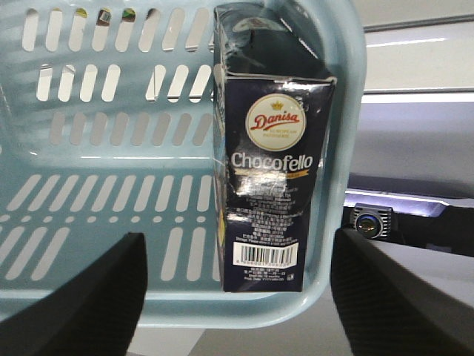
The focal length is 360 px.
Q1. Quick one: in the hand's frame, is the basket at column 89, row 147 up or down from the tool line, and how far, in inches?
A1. Down: 1.3 in

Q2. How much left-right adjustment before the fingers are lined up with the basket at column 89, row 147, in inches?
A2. Left: 5.1 in

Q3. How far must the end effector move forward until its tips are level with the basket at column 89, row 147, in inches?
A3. 8.3 in

